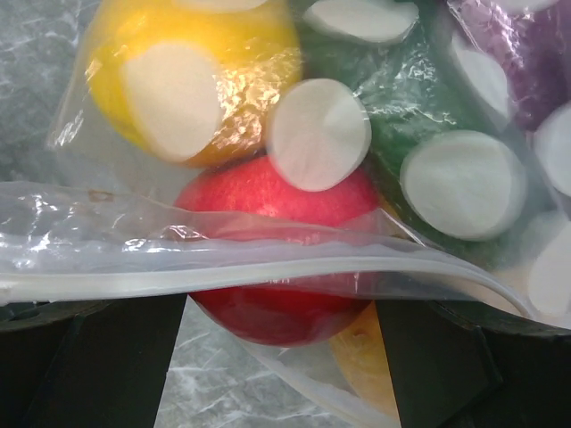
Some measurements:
Query: For this image, is point x=543, y=334 less than 10cm away from the camera?
Result: yes
Query: Point x=408, y=403 — depth? Round it.
Result: 11cm
Query: Point x=195, y=332 or point x=158, y=361: which one is farther away from the camera?
Result: point x=195, y=332
Query: Could you check which is nearer to the camera, point x=415, y=400 or point x=176, y=401?
Result: point x=415, y=400
Query: Checking: how far is point x=109, y=179 from my camera right now? Round it.
Result: 24cm
